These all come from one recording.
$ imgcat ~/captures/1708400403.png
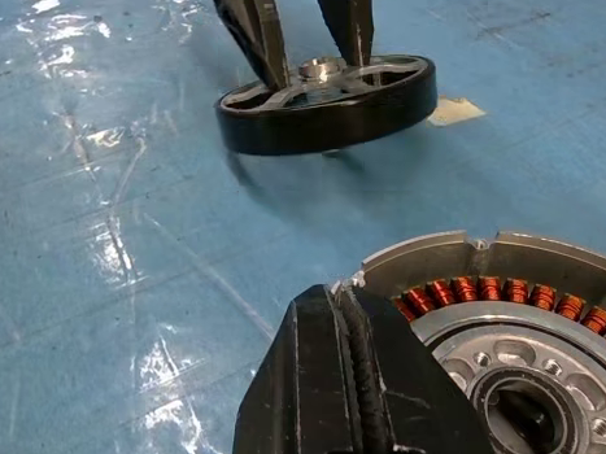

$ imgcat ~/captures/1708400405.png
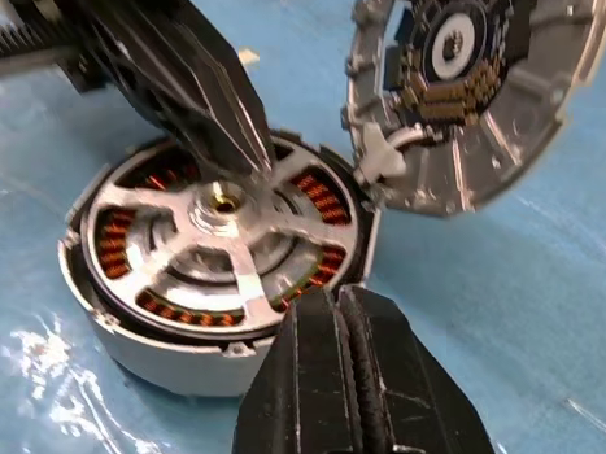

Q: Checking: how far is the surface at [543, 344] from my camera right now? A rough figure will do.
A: About 7 inches
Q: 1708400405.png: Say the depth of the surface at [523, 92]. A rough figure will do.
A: About 5 inches
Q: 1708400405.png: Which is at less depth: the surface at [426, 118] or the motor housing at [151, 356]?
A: The motor housing at [151, 356]
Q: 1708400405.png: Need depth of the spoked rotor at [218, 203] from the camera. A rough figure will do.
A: About 6 inches
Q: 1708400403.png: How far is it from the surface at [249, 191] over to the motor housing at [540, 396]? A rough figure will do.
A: About 5 inches
